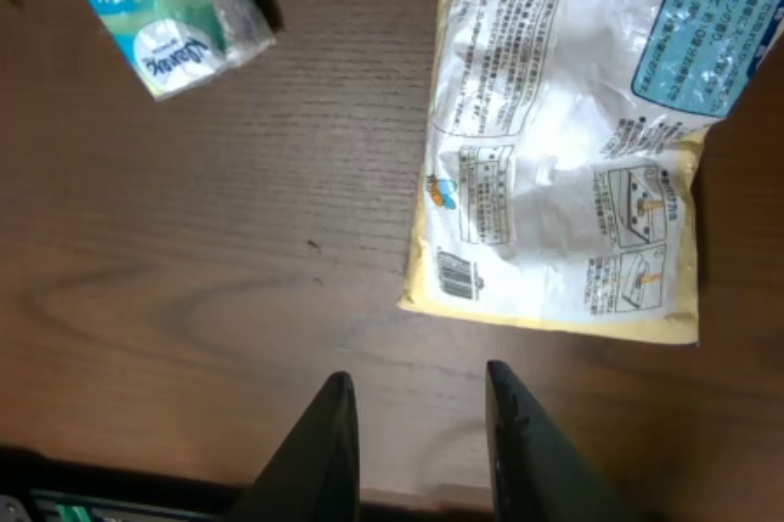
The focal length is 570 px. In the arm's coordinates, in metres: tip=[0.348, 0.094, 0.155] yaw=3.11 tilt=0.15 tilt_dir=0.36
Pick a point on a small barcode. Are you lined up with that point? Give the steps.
Small barcode: pixel (458, 273)
Going straight down, the gripper lands at: (453, 145)
Error right in the image ≈ 0.004 m
Error up in the image ≈ -0.058 m
Image right, in the arm's axes = (cos(yaw), sin(yaw)) = (cos(3.11), sin(3.11)) = (-1.000, 0.032)
Image up, in the arm's axes = (-sin(yaw), cos(yaw)) = (-0.032, -1.000)
Move = error right · image right + error up · image up = 0.004 · (-1.000, 0.032) + (-0.058) · (-0.032, -1.000) = (-0.002, 0.058) m
New position = tip + move = (0.348, 0.094) + (-0.002, 0.058) = (0.346, 0.152) m
Length of the move = √((-0.002)² + 0.058²) = 0.058 m
Lined up (within 0.02 m)? 0.058 ≥ 0.02, so no
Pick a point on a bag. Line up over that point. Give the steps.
Bag: pixel (584, 121)
Going straight down, the gripper lands at: (453, 145)
Error right in the image ≈ 0.044 m
Error up in the image ≈ 0.011 m
Image right, in the arm's axes = (cos(yaw), sin(yaw)) = (cos(3.11), sin(3.11)) = (-1.000, 0.032)
Image up, in the arm's axes = (-sin(yaw), cos(yaw)) = (-0.032, -1.000)
Move = error right · image right + error up · image up = 0.044 · (-1.000, 0.032) + 0.011 · (-0.032, -1.000) = (-0.044, -0.010) m
New position = tip + move = (0.348, 0.094) + (-0.044, -0.010) = (0.304, 0.084) m
Length of the move = √((-0.044)² + (-0.010)²) = 0.045 m
Lined up before the move (within 0.02 m)? 0.045 ≥ 0.02, so no
